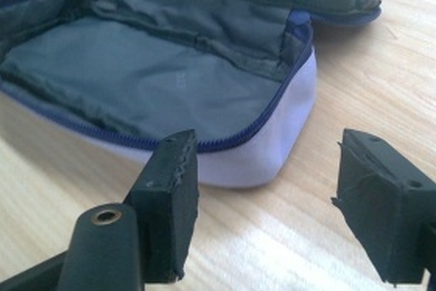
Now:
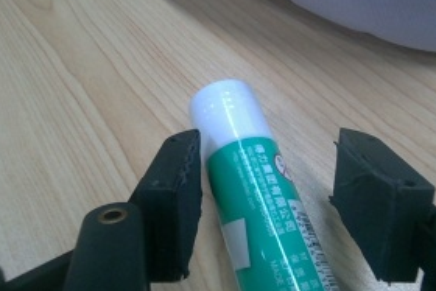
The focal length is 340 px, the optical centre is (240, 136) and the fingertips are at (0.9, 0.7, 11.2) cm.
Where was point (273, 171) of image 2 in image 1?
out of view
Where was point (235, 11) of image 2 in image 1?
[81, 159]
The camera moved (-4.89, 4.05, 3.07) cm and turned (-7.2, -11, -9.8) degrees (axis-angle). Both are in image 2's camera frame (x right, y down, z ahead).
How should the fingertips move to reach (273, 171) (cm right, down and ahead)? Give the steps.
Same point in image 1: out of view, so can't triangulate
Depth by eye ~ 8.6 cm
Right of the camera = (x - centre x) * depth / focal length = (273 - 240) * 8.6 / 340 = 0.8 cm
Down from the camera = (y - centre y) * depth / focal length = (171 - 136) * 8.6 / 340 = 0.9 cm
From the fingertips = (right, down, depth) - fingertips = (0.8, 0.9, 8.6) - (0.9, 0.7, 11.2) = (-0.1, 0.2, -2.6) cm
Between the fingers? maybe
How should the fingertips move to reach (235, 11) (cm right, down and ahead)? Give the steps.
Same point in image 1: (81, 159)
Lens distortion: small
With the camera's turn undone = (81, 159) rotated by (7.2, 11, 9.8) degrees = (156, 96)
Parallax in y = 96 - 11 = 85 px
Pixels from centre = 96 - 136 = -40 px
Depth = (focal length * move down - pixels from centre * move ahead) / parallax = (340 * 4.05 - (-40) * 3.07) / 85 = (1377 - (-122.8)) / 85 = 1499.8 / 85 = 17.6 cm
Right of the camera = (x - centre x) * depth / focal length = (235 - 240) * 17.6 / 340 = -0.3 cm
Down from the camera = (y - centre y) * depth / focal length = (11 - 136) * 17.6 / 340 = -6.5 cm
From the fingertips = (right, down, depth) - fingertips = (-0.3, -6.5, 17.6) - (0.9, 0.7, 11.2) = (-1.2, -7.2, 6.4) cm
Between the fingers? no
